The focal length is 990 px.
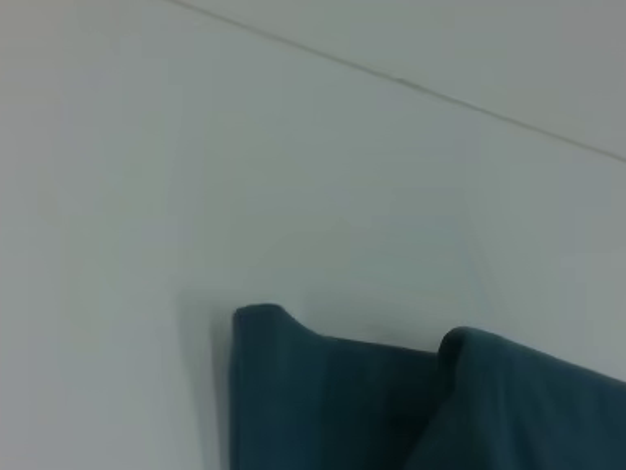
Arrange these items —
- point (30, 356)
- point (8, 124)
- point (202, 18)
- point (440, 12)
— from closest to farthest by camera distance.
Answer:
point (30, 356), point (8, 124), point (202, 18), point (440, 12)

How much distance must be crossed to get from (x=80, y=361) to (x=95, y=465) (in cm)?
2.7

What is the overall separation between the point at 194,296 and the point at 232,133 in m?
0.07

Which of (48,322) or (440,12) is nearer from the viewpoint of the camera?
(48,322)

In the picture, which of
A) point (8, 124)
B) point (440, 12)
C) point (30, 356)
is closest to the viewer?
point (30, 356)

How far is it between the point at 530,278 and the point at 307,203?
3.32 inches

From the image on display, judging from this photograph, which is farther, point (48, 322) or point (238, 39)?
point (238, 39)

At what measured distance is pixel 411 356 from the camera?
280mm

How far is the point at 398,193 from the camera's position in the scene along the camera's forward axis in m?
0.33

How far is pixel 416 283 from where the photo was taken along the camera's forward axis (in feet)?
1.02

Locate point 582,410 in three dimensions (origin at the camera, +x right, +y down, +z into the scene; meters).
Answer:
(0.076, 0.050, 0.286)

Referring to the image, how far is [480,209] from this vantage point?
348 mm

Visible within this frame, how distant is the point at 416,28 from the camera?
39.4 centimetres

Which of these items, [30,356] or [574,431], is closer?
[30,356]

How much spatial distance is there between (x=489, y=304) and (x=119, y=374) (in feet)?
0.43

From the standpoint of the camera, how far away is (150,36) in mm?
316

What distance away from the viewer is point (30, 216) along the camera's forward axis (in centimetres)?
25.2

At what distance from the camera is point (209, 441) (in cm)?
23.9

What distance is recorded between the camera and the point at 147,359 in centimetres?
24.4

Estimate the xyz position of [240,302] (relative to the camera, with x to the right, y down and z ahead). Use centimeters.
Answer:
(-2.0, 1.8, 27.0)

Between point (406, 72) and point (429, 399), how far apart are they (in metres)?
0.14

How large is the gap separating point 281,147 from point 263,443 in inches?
4.21

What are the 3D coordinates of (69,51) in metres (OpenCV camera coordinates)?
(-0.072, -0.054, 0.294)
